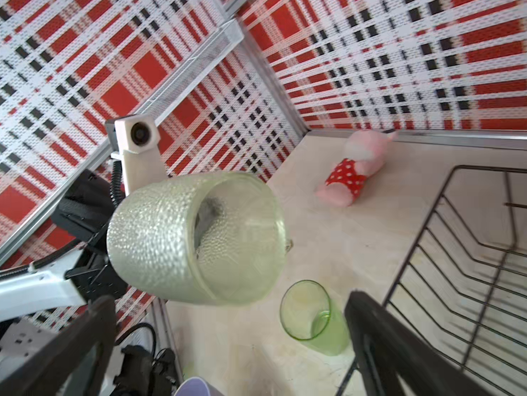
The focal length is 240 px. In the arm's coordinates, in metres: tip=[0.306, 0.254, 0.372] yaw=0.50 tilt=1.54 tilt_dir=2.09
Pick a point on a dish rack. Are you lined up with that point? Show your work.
Dish rack: pixel (478, 294)
Where the gripper would land if lowered vertically: below the picture
Gap right in the picture: about 0.155 m
Gap up in the picture: about 0.148 m
Picture right, in the arm's axes = (cos(yaw), sin(yaw)) = (cos(0.50), sin(0.50)) = (0.878, 0.479)
Picture up, in the arm's axes = (-sin(yaw), cos(yaw)) = (-0.479, 0.878)
Move = gap right * picture right + gap up * picture up = 0.155 * (0.878, 0.479) + 0.148 * (-0.479, 0.878) = (0.065, 0.204) m
Goal = tip + move = (0.306, 0.254) + (0.065, 0.204) = (0.371, 0.458) m
Length of the move = sqrt(0.065^2 + 0.204^2) = 0.214 m
Lined up (within 0.02 m)? 0.214 >= 0.02, so no
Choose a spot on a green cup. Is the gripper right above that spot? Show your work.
Green cup: pixel (311, 319)
Where the gripper would land if lowered vertically: below the picture
Gap right in the picture: about -0.076 m
Gap up in the picture: about 0.205 m
Picture right, in the arm's axes = (cos(yaw), sin(yaw)) = (cos(0.50), sin(0.50)) = (0.878, 0.479)
Picture up, in the arm's axes = (-sin(yaw), cos(yaw)) = (-0.479, 0.878)
Move = gap right * picture right + gap up * picture up = -0.076 * (0.878, 0.479) + 0.205 * (-0.479, 0.878) = (-0.165, 0.144) m
Goal = tip + move = (0.306, 0.254) + (-0.165, 0.144) = (0.141, 0.398) m
Length of the move = sqrt((-0.165)^2 + 0.144^2) = 0.219 m
Lined up (within 0.02 m)? 0.219 >= 0.02, so no
